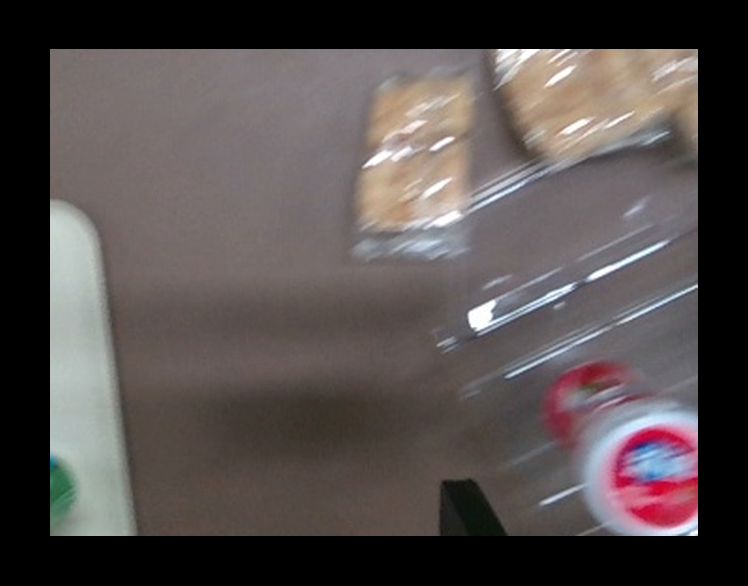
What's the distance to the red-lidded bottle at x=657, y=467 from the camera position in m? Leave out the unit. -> 0.317
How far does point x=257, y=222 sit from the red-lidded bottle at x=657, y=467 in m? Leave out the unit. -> 0.268
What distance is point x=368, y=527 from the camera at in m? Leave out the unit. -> 0.503
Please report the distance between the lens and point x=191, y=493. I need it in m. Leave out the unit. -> 0.497
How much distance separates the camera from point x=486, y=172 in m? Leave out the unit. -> 0.458
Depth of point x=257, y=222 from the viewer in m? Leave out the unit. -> 0.465
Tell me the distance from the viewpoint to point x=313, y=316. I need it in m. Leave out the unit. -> 0.477
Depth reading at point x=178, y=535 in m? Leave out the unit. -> 0.502
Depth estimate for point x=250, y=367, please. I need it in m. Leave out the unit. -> 0.482
